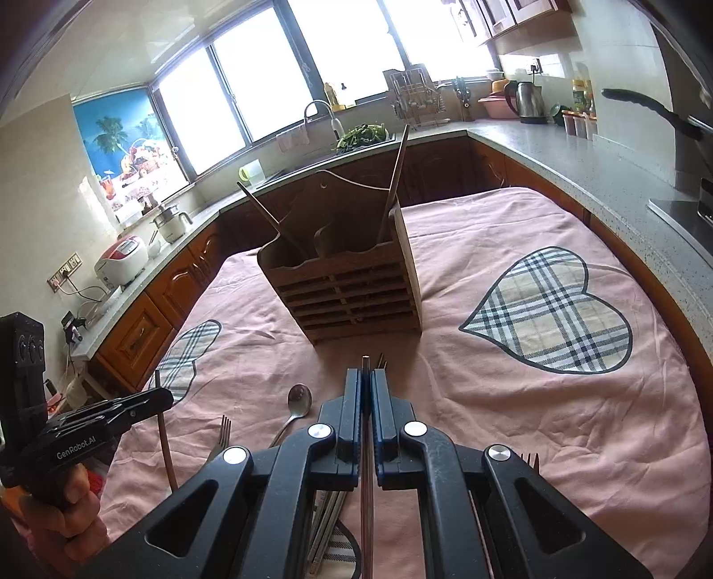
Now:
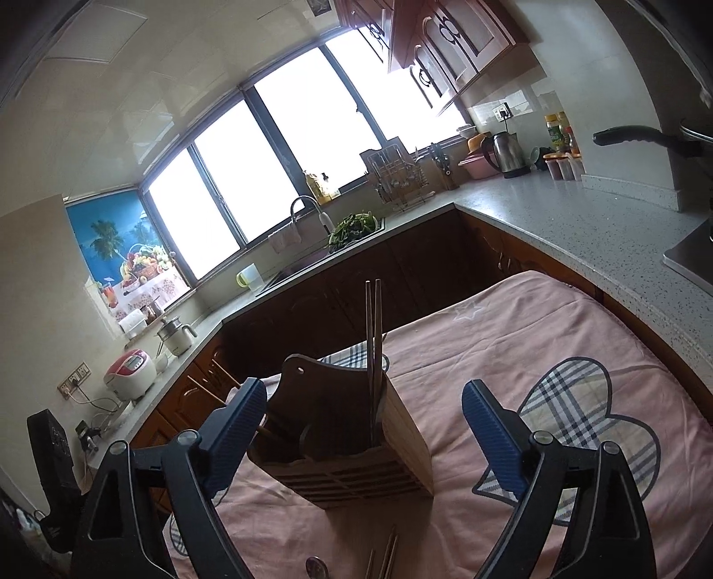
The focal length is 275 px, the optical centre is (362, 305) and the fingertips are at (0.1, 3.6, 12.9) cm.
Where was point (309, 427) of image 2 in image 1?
[326, 227]
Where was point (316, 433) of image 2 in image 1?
[331, 233]
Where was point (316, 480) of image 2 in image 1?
[317, 289]
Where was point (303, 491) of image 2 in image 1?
[300, 311]
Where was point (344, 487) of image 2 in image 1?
[342, 301]
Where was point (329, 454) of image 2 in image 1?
[339, 251]
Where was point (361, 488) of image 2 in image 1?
[358, 304]
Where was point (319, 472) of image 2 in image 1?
[323, 276]
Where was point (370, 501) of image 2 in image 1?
[361, 329]
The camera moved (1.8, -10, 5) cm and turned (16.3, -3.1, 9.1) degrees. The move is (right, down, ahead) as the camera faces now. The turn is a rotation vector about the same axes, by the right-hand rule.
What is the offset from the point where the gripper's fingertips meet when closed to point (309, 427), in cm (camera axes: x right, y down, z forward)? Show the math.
In image 1: (326, 227)
Lens distortion: too large to triangulate
Depth ≈ 21.7 cm
Right of the camera ≈ -4.5 cm
Down from the camera ≈ 10.5 cm
From the fingertips = (right, down, depth) - fingertips = (-4.5, 10.5, 21.7) - (0.1, 3.6, 12.9) = (-4.6, 6.9, 8.8) cm
Between the fingers? no
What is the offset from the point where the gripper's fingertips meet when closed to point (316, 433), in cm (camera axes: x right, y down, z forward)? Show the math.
In image 1: (331, 233)
Lens distortion: too large to triangulate
Depth ≈ 21.7 cm
Right of the camera ≈ -4.0 cm
Down from the camera ≈ 11.0 cm
From the fingertips = (right, down, depth) - fingertips = (-4.0, 11.0, 21.7) - (0.1, 3.6, 12.9) = (-4.1, 7.4, 8.8) cm
Between the fingers? no
